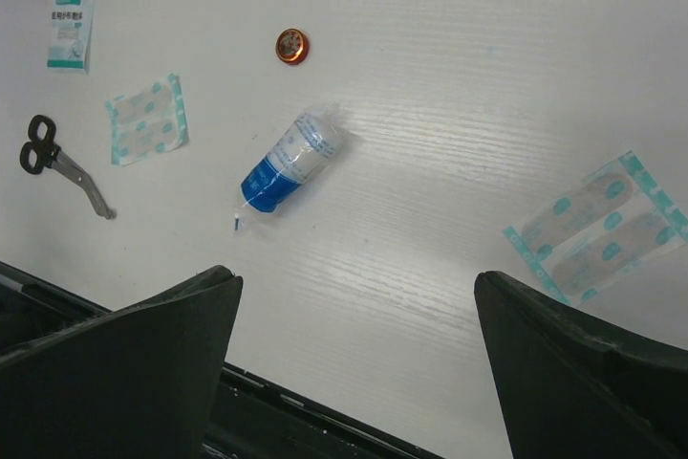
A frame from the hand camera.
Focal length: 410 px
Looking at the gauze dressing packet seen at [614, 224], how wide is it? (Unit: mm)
About 59 millimetres.
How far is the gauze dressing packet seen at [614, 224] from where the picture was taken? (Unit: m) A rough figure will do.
About 0.25 metres.
